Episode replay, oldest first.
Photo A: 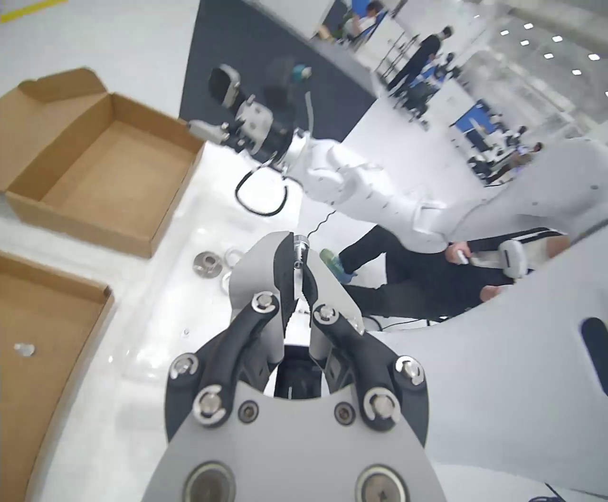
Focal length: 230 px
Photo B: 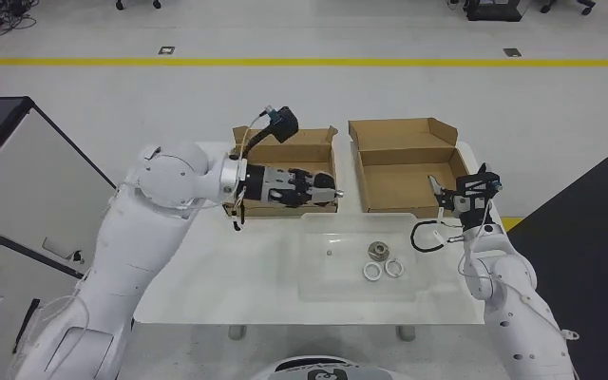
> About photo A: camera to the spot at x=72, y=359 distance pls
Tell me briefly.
The depth is 29.5cm.
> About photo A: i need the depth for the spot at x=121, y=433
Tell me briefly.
Roughly 28.7cm from the viewpoint.
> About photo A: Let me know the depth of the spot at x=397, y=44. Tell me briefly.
I'd say 462.5cm.
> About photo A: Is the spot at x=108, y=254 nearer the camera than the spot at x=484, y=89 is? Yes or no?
yes
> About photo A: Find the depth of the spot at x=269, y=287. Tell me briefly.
Somewhere near 10.4cm.
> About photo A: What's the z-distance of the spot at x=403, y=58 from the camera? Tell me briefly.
That's 464.4cm.
